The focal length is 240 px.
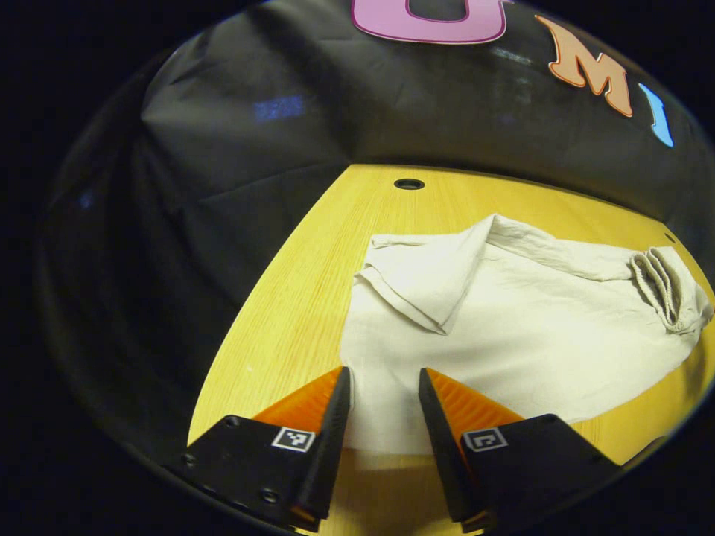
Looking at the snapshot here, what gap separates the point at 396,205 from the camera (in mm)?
322

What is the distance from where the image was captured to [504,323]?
0.142 meters

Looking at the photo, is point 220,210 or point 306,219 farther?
point 220,210

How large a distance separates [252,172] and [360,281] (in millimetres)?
401

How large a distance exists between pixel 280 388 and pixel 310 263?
13.6 centimetres

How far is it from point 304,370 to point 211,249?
521 millimetres

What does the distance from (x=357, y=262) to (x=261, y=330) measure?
0.370 ft

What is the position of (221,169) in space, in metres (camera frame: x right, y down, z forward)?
(-0.292, -0.231, 0.401)

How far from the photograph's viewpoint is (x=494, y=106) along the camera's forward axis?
0.283 metres

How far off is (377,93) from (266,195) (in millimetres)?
328

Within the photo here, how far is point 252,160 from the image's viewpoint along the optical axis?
1.341ft

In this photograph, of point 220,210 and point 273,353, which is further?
point 220,210

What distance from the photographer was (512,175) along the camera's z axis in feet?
1.305

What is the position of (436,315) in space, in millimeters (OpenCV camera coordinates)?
(53, 37, 153)

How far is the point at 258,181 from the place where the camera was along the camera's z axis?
1.465ft

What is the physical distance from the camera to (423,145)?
15.70 inches

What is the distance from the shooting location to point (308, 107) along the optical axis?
0.345 m

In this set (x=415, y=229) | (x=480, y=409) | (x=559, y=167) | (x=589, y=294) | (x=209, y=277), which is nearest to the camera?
(x=480, y=409)

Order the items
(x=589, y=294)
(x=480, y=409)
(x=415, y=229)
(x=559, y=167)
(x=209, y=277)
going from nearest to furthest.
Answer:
(x=480, y=409) < (x=589, y=294) < (x=415, y=229) < (x=559, y=167) < (x=209, y=277)

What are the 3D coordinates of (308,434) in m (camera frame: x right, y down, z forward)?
(-0.020, 0.067, 0.064)

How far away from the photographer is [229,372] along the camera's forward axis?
0.450 feet

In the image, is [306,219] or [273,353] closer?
[273,353]
